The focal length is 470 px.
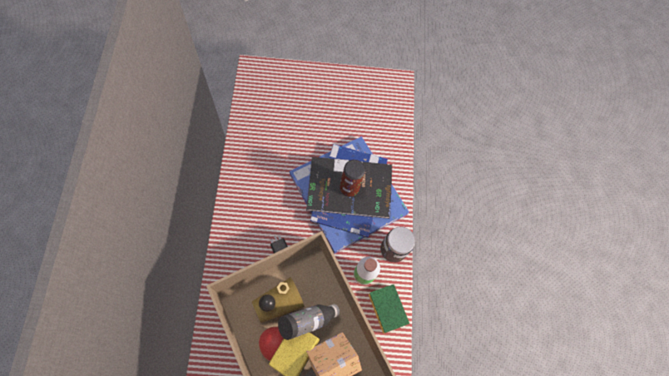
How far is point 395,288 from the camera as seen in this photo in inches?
47.28

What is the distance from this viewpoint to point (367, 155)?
1.32 metres

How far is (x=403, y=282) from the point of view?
1.24m

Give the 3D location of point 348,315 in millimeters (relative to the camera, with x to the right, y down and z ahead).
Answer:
(35, 325, 1196)

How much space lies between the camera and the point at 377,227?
125.8 centimetres

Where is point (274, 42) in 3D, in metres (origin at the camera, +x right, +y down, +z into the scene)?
(-0.294, -0.708, 2.286)

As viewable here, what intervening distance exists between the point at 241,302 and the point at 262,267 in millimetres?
111

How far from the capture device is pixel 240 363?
3.386 feet

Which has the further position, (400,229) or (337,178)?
(337,178)

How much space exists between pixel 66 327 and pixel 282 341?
447mm

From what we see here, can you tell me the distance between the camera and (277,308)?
1.12 meters

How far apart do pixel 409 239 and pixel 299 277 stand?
30.1 centimetres

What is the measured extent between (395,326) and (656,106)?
1950mm

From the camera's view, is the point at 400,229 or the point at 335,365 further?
the point at 400,229

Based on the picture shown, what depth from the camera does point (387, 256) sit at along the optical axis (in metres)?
1.22

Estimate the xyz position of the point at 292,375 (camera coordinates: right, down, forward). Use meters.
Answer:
(-0.092, 0.413, 1.035)

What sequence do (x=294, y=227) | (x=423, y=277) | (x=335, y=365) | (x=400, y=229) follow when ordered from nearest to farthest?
(x=335, y=365)
(x=400, y=229)
(x=294, y=227)
(x=423, y=277)

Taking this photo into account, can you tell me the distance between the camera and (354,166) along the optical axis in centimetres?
114.2

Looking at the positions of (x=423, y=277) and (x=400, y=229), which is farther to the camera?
(x=423, y=277)

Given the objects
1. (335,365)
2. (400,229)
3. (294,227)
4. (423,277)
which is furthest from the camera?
(423,277)

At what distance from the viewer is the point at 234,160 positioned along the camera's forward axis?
132.5 cm

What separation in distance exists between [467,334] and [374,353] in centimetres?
84.4

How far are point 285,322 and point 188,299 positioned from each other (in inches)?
28.84
